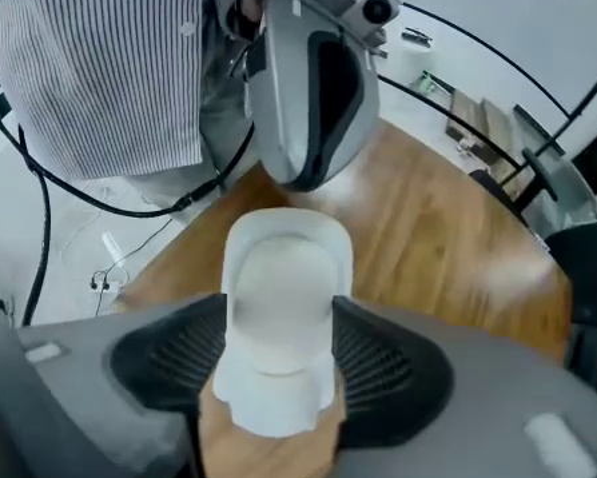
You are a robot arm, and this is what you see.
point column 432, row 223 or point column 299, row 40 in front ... point column 299, row 40
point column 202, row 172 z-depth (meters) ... 0.316
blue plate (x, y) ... Blue plate not visible
